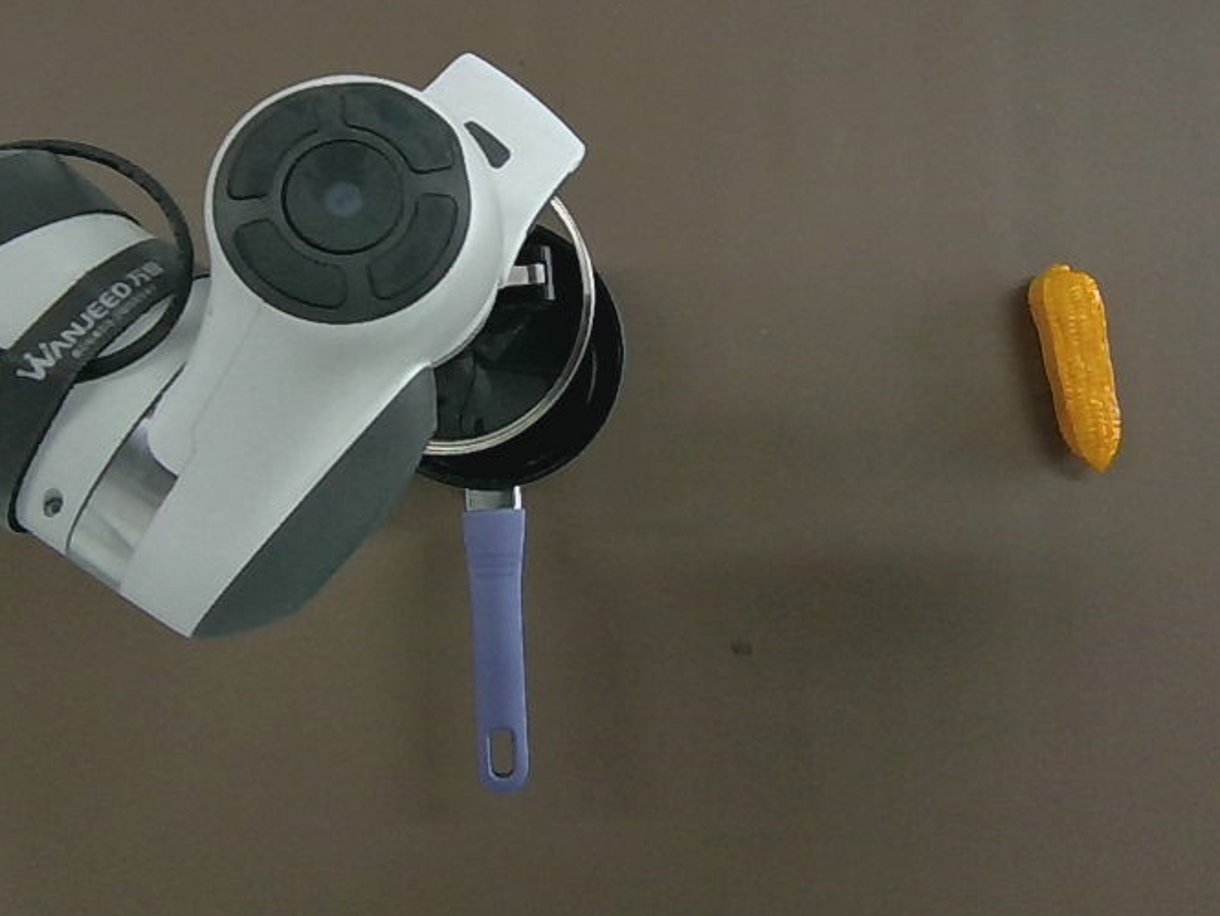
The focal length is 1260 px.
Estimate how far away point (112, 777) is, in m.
0.83
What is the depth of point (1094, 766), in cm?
84.5
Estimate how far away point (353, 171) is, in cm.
33.9
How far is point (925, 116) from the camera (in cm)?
89.9
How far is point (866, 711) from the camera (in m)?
0.85
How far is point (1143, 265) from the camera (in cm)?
89.0
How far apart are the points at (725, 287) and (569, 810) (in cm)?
36.8
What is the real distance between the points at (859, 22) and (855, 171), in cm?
11.2
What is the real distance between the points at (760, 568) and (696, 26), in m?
0.39
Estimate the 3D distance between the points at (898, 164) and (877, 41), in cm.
9.2
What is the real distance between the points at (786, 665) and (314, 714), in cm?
31.9
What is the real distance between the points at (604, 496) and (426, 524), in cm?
12.3
